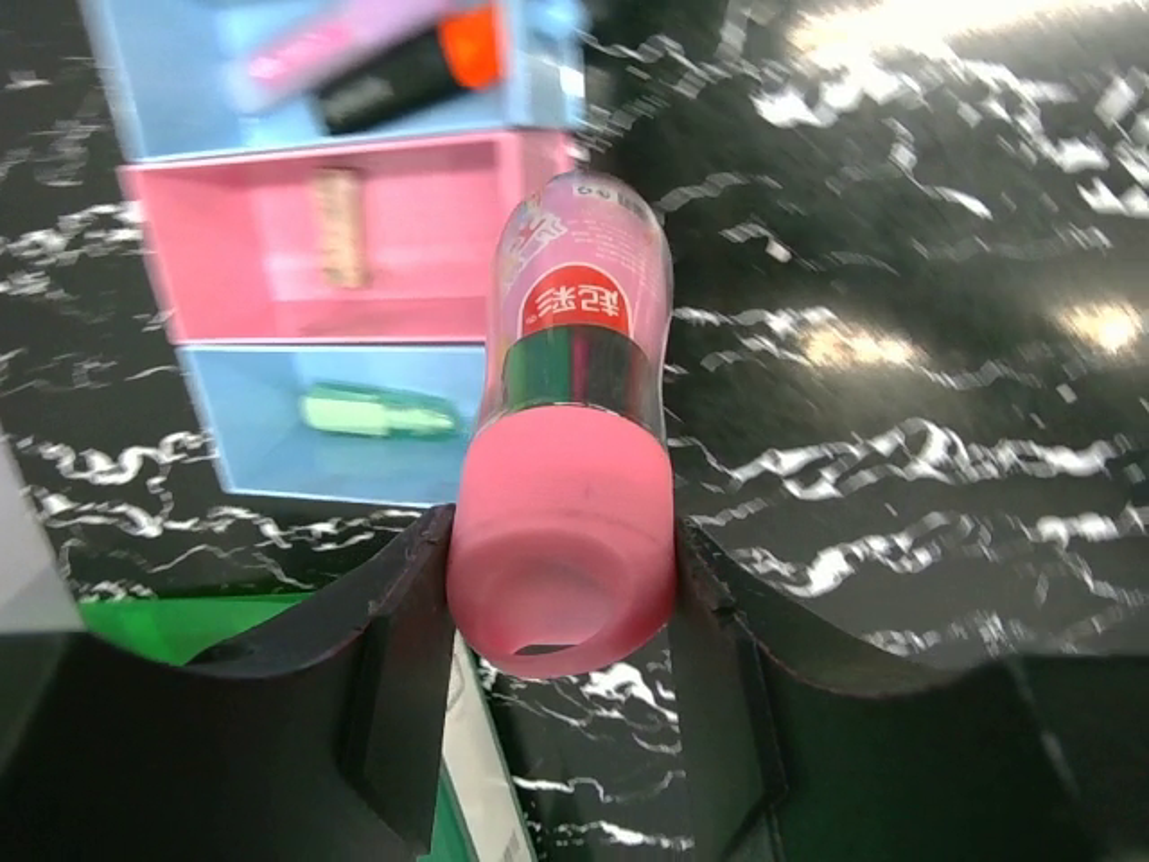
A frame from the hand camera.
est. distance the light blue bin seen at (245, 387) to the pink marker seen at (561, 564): 11 inches.
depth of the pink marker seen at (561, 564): 5 inches.
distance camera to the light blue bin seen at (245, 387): 13 inches.
